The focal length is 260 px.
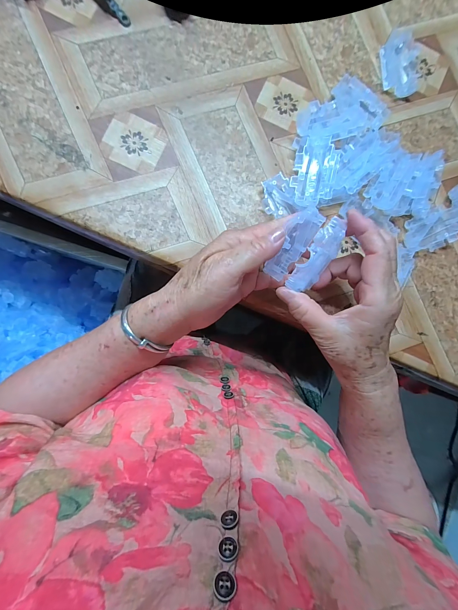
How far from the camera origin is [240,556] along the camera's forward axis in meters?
0.142

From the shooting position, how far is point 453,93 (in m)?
0.319

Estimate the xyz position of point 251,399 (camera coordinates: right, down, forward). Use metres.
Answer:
(0.025, 0.105, 0.284)

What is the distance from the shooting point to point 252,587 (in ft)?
0.428

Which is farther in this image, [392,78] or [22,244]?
[22,244]

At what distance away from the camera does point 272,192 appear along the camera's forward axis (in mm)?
288

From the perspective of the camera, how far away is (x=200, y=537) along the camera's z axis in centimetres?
14.4

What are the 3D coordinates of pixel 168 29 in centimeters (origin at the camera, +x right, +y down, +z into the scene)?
(-6.7, -30.8, 28.7)

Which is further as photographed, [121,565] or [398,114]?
[398,114]

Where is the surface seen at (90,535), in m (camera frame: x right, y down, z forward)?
(-0.077, 0.128, 0.143)

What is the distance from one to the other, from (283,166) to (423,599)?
14.56 inches

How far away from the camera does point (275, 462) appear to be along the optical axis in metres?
0.217

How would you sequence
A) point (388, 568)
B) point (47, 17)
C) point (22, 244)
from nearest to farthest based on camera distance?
point (388, 568)
point (47, 17)
point (22, 244)

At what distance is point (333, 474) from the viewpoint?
224mm

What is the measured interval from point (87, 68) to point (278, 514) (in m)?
0.449

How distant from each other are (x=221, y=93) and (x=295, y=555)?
0.413 m

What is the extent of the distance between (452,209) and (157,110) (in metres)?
0.361

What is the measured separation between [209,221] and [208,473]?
0.781 ft

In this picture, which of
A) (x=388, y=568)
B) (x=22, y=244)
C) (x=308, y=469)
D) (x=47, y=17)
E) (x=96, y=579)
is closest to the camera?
(x=96, y=579)

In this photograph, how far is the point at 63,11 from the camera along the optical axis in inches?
10.83

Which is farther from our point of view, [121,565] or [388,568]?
[388,568]

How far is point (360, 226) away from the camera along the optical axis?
208 millimetres

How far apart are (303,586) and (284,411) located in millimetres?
143
